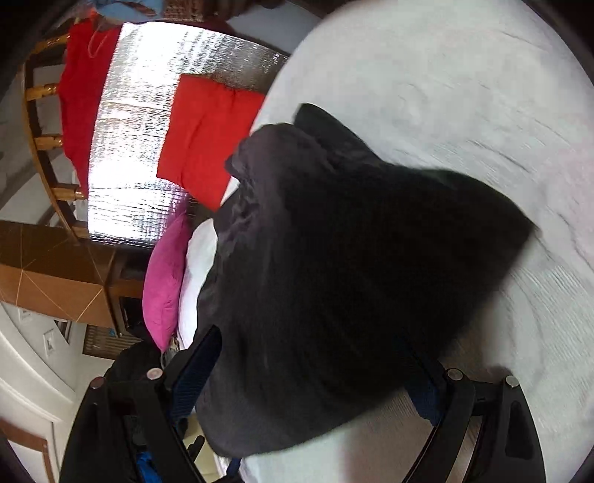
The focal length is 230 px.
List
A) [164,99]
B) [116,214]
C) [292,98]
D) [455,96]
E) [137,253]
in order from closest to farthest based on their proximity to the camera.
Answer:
[455,96]
[292,98]
[164,99]
[116,214]
[137,253]

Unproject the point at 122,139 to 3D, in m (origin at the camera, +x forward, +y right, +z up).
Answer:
(0.533, -0.632, 0.433)

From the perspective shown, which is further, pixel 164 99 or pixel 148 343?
pixel 148 343

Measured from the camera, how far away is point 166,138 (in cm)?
58.1

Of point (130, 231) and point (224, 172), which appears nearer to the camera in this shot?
point (224, 172)

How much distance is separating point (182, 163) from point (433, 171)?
0.720 m

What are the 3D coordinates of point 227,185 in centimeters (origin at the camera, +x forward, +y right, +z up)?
(54.3, -18.8, 19.4)

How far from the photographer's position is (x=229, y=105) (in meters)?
0.460

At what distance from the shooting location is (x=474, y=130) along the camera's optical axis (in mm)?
68

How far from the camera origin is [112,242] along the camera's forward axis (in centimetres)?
77.6

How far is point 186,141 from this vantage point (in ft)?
1.817

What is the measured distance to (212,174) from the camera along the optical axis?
55.7cm

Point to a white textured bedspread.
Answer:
(464, 93)

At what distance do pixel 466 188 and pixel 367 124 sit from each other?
0.084 m

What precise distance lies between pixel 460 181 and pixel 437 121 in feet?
0.118

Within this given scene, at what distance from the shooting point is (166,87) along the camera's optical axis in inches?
18.72

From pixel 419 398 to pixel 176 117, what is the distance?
80.8cm

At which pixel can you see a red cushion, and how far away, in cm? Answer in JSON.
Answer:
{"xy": [208, 138], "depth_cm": 51.8}

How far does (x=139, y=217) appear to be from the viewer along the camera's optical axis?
2.518 feet
